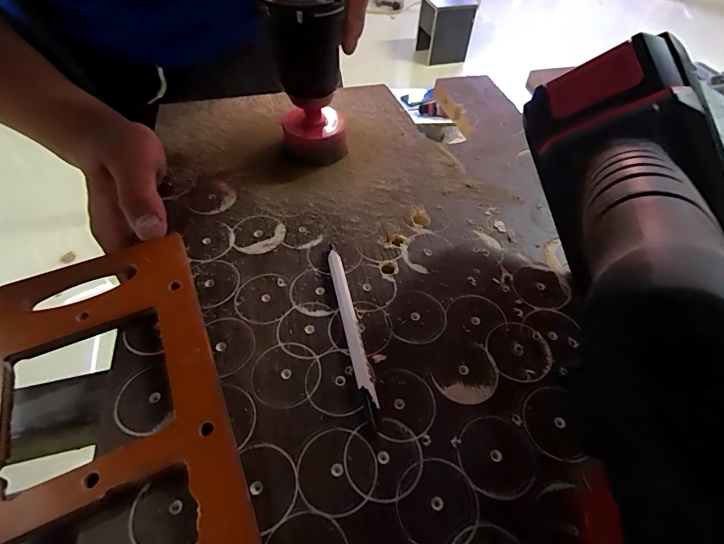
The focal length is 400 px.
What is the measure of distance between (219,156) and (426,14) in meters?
2.45

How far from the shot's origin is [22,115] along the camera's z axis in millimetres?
281

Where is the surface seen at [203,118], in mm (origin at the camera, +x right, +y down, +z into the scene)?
(-138, -135, 352)

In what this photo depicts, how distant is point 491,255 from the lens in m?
0.25

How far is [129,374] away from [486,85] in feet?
1.27

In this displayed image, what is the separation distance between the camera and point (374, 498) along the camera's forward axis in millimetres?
169

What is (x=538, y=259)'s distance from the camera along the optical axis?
25.3 cm

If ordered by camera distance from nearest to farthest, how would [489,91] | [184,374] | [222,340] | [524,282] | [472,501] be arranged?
[472,501] < [184,374] < [222,340] < [524,282] < [489,91]

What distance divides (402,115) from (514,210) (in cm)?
14.2

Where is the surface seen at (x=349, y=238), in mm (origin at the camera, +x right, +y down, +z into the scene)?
(-8, -22, 261)

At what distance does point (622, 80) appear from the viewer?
173mm

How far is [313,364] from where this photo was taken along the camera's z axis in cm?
20.7

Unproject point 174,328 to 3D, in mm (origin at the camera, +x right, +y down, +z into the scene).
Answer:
(-97, 29, 210)

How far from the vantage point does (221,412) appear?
18.4 centimetres

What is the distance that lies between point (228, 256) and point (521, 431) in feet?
0.63

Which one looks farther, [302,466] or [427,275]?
[427,275]

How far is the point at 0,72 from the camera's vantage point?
0.28 meters

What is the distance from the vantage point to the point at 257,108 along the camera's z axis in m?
0.36

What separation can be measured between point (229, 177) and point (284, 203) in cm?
5.2

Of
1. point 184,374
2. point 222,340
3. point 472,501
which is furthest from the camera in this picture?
point 222,340

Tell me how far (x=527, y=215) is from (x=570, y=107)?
10.2 centimetres

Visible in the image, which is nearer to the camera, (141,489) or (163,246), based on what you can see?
(141,489)

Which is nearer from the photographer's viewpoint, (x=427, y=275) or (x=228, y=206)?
(x=427, y=275)
